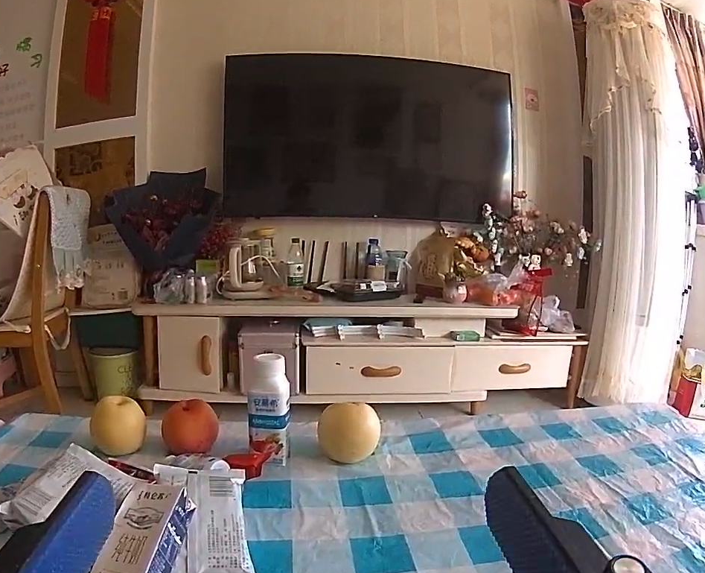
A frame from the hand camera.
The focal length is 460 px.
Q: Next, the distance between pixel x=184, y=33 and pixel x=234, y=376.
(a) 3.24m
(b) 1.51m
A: (b)
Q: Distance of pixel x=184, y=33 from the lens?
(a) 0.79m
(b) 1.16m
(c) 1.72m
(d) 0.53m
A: (c)
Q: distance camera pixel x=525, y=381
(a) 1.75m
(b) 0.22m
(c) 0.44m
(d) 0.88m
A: (a)
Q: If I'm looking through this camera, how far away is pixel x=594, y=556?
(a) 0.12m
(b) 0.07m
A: (b)
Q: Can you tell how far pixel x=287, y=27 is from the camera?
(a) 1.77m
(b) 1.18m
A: (a)
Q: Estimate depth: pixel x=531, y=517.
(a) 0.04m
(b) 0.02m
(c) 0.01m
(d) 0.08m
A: (d)
